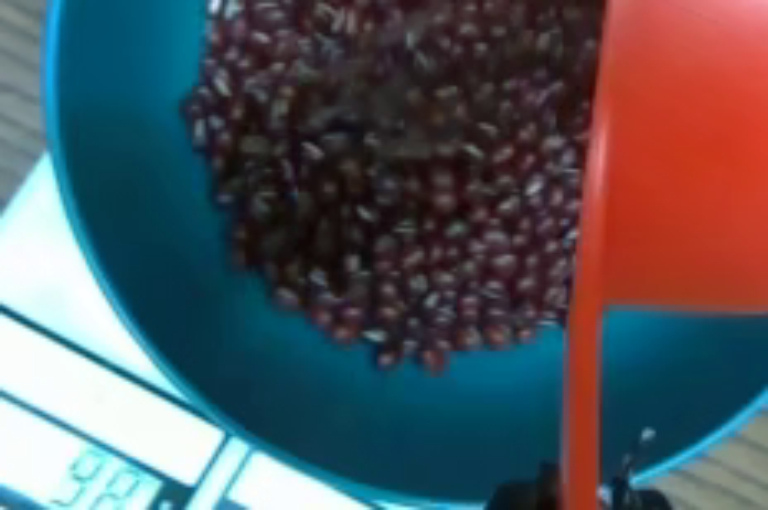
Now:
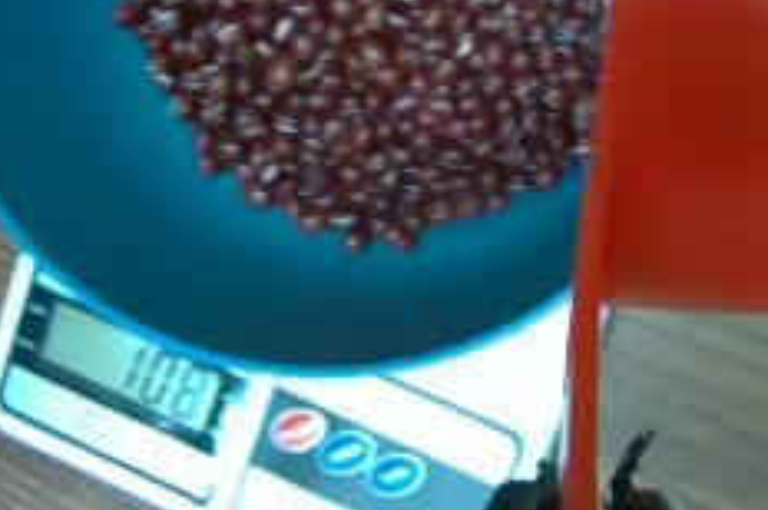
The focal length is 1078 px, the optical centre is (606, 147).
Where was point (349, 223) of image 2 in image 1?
[381, 339]
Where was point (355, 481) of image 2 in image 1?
out of view
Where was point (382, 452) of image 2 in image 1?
out of view
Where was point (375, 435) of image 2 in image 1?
out of view
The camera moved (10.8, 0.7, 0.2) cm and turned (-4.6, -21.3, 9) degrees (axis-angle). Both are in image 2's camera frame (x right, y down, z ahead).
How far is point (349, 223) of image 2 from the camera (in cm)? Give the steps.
Match in image 1: (381, 339)
Lens distortion: small
Corrected for the turn = (381, 339) rotated by (4.6, 21.3, -9) degrees = (811, 250)
Parallax in x = 811 − 349 = 462 px
Pixels from centre = 811 − 606 = 205 px
Depth = (focal length × move right − pixels from centre × move ahead) / parallax = (1078 × 10.8 − 205 × 0.2) / 462 = (11642.4 − 41) / 462 = 11601.4 / 462 = 25.1 cm
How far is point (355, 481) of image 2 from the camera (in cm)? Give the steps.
Match in image 1: out of view, so can't triangulate
Depth by eye ≈ 28.0 cm
